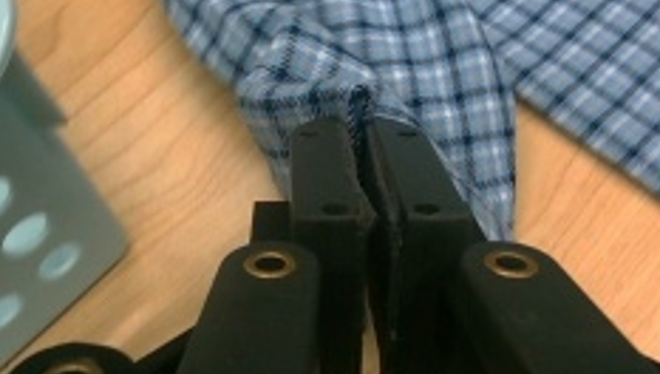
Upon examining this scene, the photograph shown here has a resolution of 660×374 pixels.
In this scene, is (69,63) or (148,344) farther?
(69,63)

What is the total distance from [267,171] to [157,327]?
0.154ft

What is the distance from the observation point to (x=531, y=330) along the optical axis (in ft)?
0.214

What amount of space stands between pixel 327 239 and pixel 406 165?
0.021m

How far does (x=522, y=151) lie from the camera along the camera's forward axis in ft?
0.519

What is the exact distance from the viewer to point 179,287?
146 mm

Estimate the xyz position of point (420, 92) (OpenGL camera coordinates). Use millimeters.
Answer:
(24, 25, -164)

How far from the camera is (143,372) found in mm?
63

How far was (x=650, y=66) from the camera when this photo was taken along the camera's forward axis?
0.545ft

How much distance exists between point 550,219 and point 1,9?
125 mm

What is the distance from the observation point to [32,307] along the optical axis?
5.08 inches

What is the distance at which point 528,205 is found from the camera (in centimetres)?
15.1

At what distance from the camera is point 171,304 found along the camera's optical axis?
144mm

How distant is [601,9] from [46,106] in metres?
0.149

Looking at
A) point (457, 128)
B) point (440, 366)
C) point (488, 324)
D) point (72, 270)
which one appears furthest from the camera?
point (457, 128)

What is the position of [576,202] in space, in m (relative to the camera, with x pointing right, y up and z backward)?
(0.060, -0.004, -0.153)

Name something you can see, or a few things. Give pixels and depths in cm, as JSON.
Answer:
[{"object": "cuff", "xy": [313, 89], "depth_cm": 14.3}]

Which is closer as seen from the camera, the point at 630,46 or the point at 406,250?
the point at 406,250
